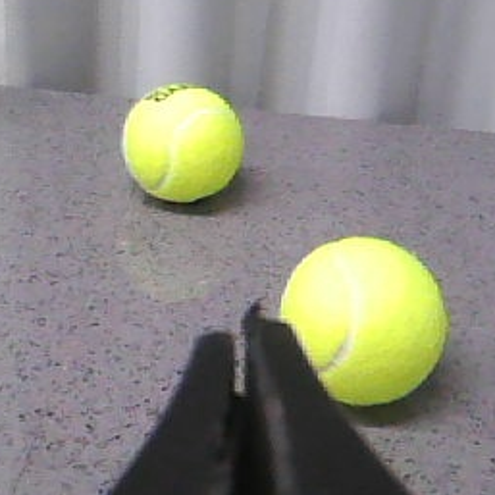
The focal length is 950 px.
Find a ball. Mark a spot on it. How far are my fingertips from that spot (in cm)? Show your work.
Where the fingertips would meet: pixel (253, 397), depth: about 11.7 cm
Ball: pixel (364, 314), depth: about 36.1 cm
Forward = object depth - fingertip depth = 36.1 - 11.7 = 24.4 cm
Right of the fingertips: about 4.9 cm
Down from the fingertips: about 3.6 cm
Distance = sqrt(forward^2 + right^2 + down^2) = sqrt(24.4^2 + 4.9^2 + 3.6^2) = 25.1 cm
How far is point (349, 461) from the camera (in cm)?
8.2
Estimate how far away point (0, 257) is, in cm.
47.5
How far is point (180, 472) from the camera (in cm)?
8.1
